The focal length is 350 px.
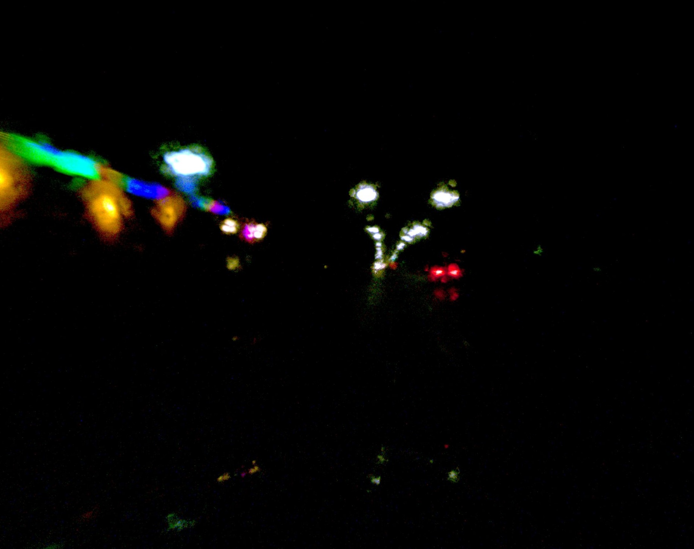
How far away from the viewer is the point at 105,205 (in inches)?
557

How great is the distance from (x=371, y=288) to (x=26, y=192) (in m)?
17.4

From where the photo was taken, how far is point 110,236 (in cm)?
1435

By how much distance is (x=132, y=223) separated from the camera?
15.7m

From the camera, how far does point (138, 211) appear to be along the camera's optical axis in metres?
16.2

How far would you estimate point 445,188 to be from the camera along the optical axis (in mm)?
32254

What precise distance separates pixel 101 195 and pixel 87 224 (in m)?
1.20

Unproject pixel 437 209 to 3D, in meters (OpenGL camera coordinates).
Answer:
(17.59, 11.87, -62.73)

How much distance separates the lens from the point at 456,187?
32.0 m

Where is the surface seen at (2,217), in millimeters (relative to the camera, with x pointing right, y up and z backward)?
(-9270, 1547, -10656)

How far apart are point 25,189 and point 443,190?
2892cm

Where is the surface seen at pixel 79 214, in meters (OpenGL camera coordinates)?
(-9.16, 2.10, -13.26)

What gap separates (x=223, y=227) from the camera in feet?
61.8

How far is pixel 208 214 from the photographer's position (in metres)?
20.8

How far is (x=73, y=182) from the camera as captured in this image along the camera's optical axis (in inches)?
505
